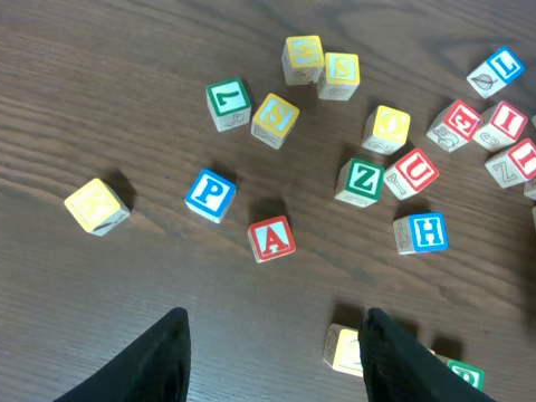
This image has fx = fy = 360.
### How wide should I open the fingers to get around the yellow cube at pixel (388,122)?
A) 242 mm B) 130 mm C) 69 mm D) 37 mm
D

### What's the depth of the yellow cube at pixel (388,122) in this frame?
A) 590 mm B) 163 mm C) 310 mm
C

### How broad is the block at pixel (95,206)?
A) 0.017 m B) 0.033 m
B

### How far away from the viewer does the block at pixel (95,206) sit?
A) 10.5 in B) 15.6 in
A

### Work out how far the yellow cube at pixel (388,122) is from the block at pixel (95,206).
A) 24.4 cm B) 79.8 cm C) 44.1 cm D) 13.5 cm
A

